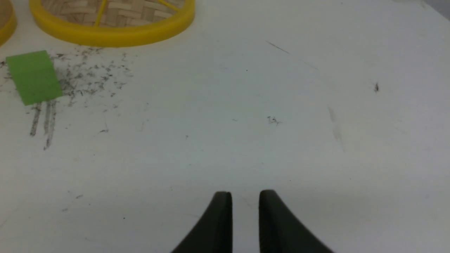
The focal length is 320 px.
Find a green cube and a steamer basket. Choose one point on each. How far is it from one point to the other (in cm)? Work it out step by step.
Green cube: at (32, 69), depth ≈ 28.7 cm
Steamer basket: at (97, 23), depth ≈ 38.3 cm
Offset across the image ≈ 7.6 cm
Depth offset = 38.3 − 28.7 = 9.6 cm
Distance = √(offset across the image² + depth offset²) = √(7.6² + 9.6²) = 12.2 cm
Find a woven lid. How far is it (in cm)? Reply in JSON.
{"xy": [127, 12], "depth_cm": 40.1}
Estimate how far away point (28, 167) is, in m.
0.251
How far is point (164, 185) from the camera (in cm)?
25.0
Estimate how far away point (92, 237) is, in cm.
21.5
